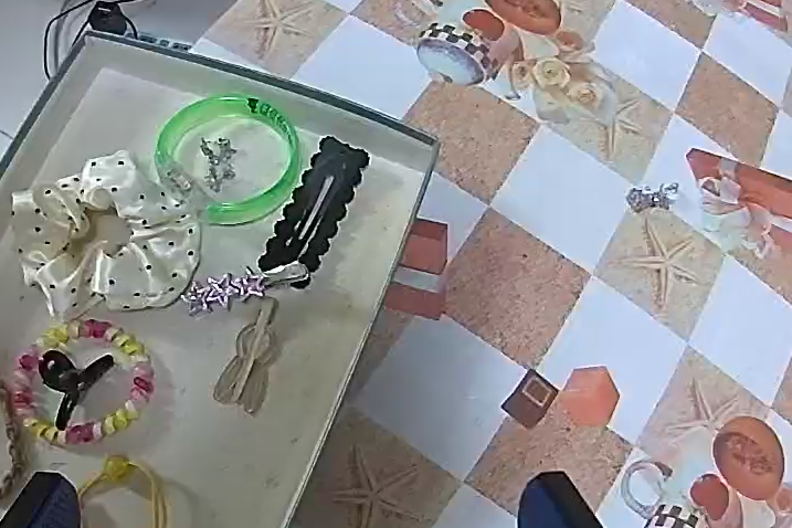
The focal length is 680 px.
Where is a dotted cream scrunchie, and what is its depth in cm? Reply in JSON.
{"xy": [78, 272], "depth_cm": 32.0}
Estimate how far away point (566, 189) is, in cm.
35.1
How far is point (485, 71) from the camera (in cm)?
37.3
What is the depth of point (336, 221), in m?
0.35
